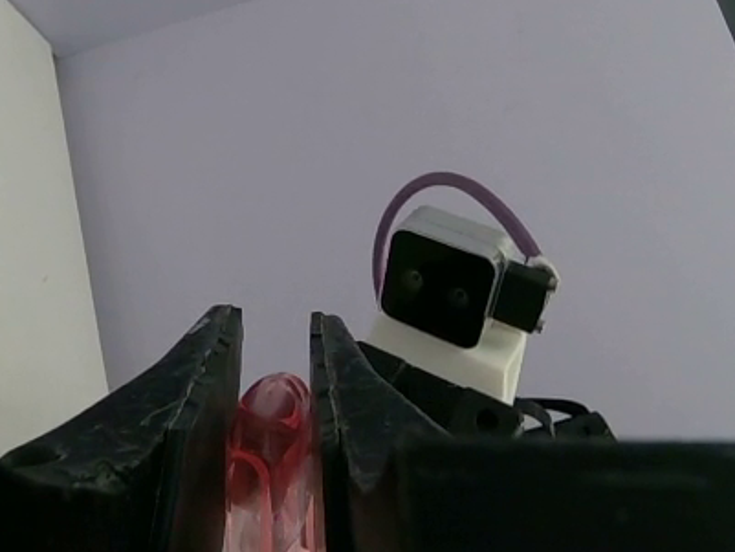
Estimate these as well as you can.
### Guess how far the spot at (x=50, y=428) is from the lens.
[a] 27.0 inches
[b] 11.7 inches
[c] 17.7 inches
[a] 27.0 inches

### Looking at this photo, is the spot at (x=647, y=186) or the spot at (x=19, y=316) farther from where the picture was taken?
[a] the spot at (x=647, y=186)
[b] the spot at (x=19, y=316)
[a] the spot at (x=647, y=186)

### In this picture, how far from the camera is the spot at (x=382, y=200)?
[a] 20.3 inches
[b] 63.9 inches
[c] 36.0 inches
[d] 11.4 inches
[c] 36.0 inches

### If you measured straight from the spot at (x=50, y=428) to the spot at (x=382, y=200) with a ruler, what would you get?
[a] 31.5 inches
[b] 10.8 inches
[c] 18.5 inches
[c] 18.5 inches

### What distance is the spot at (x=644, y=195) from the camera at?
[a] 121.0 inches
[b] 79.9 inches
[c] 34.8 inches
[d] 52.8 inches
[c] 34.8 inches

